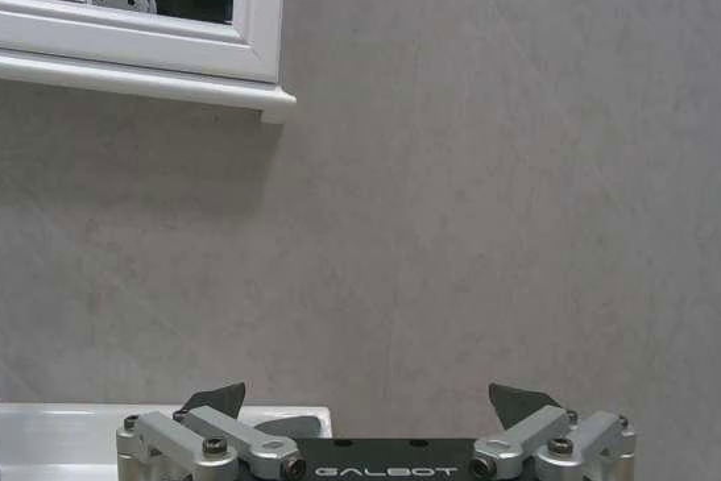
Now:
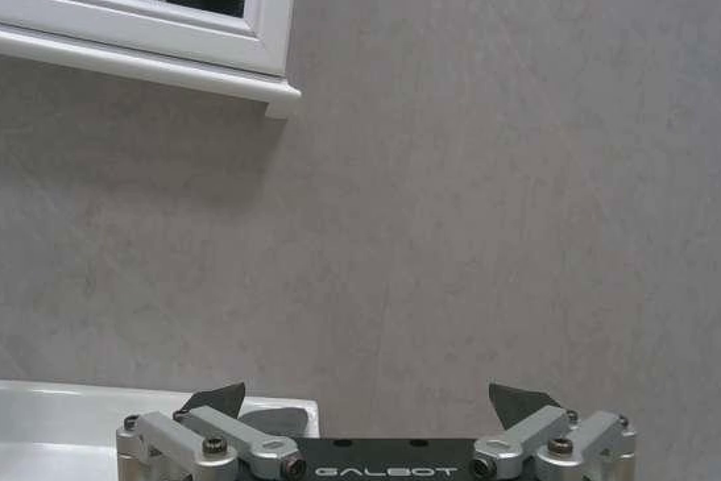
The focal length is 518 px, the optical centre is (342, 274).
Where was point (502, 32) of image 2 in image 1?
[500, 21]
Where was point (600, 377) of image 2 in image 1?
[615, 367]
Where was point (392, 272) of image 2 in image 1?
[398, 273]
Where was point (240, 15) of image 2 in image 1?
[229, 20]
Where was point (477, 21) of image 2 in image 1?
[474, 12]
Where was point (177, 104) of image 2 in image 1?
[171, 116]
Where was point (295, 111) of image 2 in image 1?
[292, 115]
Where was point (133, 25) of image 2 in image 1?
[121, 40]
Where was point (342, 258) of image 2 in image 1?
[347, 262]
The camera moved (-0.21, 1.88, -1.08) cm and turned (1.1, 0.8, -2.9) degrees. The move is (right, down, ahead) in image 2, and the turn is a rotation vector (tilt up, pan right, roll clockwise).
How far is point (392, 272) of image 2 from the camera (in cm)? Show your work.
In image 1: (398, 273)
Lens distortion: small
Corrected for the turn = (398, 273) rotated by (-1.1, -0.8, 2.9) degrees = (390, 286)
Shift in y = 286 - 272 = 14 px
Pixels from centre = 286 - 274 = 12 px
Depth = (focal length × move down - pixels from centre × move ahead) / shift = (518 × 1.88 - 12 × (-1.08)) / 14 = (973.84 - (-12.96)) / 14 = 986.8 / 14 = 70.5 cm
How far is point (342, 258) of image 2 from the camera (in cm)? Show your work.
In image 1: (347, 262)
Lens distortion: small
Corrected for the turn = (347, 262) rotated by (-1.1, -0.8, 2.9) degrees = (340, 272)
Shift in y = 272 - 258 = 14 px
Pixels from centre = 272 - 274 = -2 px
Depth = (focal length × move down - pixels from centre × move ahead) / shift = (518 × 1.88 - (-2) × (-1.08)) / 14 = (973.84 - 2.16) / 14 = 971.68 / 14 = 69.4 cm
